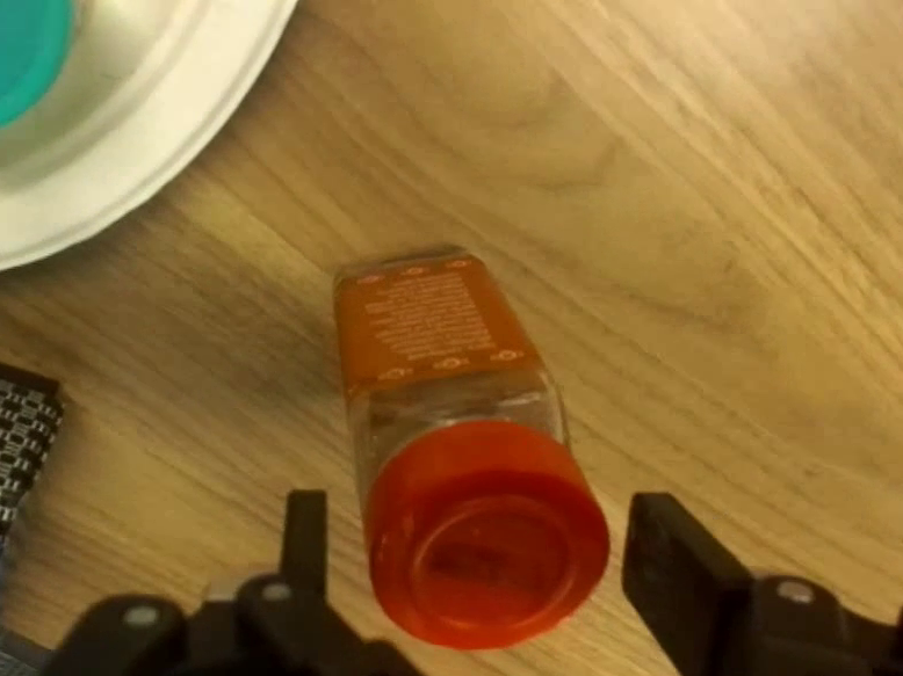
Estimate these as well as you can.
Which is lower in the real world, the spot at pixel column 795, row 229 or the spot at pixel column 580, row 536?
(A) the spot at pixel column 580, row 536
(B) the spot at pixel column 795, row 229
(B) the spot at pixel column 795, row 229
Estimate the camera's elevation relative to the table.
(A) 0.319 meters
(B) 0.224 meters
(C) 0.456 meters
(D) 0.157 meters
(B) 0.224 meters
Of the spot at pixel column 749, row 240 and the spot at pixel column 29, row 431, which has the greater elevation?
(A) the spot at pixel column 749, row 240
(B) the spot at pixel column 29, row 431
(B) the spot at pixel column 29, row 431
